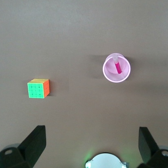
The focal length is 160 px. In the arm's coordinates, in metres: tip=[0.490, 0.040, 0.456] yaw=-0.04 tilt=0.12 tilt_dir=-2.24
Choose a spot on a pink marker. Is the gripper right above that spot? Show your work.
Pink marker: at (117, 66)
Going straight down, the gripper lands at: (106, 73)
Error right in the picture: about 0.035 m
Error up in the picture: about 0.025 m
Picture right, in the arm's axes = (cos(yaw), sin(yaw)) = (cos(-0.04), sin(-0.04)) = (0.999, -0.040)
Picture up, in the arm's axes = (-sin(yaw), cos(yaw)) = (0.040, 0.999)
Move = error right * picture right + error up * picture up = 0.035 * (0.999, -0.040) + 0.025 * (0.040, 0.999) = (0.036, 0.024) m
Target = tip + move = (0.490, 0.040) + (0.036, 0.024) = (0.526, 0.064) m
Length of the move = sqrt(0.036^2 + 0.024^2) = 0.043 m
Lined up (within 0.02 m)? 0.043 >= 0.02, so no
